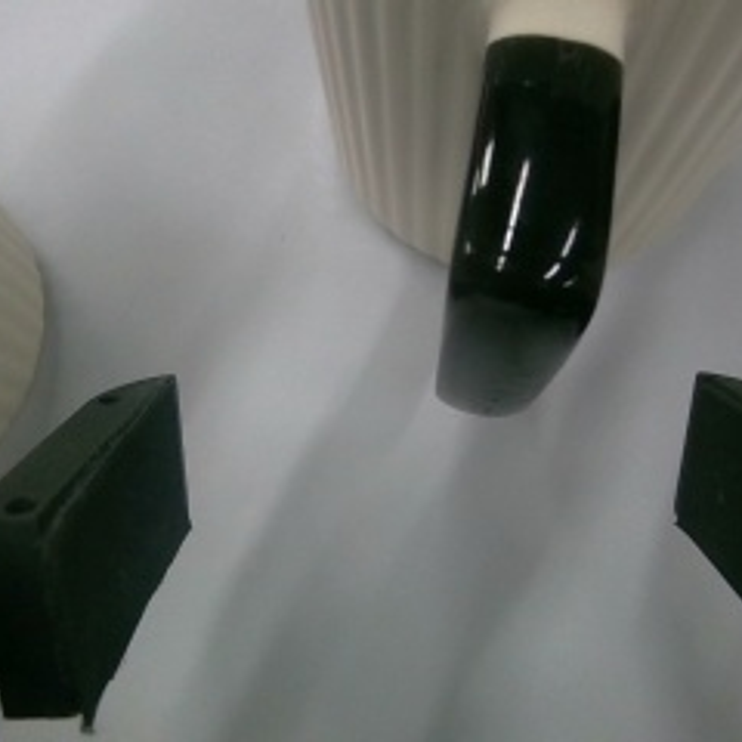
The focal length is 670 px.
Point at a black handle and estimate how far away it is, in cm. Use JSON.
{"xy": [539, 190], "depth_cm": 6.3}
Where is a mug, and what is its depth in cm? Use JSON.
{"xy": [542, 119], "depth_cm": 6.4}
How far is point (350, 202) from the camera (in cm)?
15.6
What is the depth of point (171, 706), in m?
0.12
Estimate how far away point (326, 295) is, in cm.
14.9
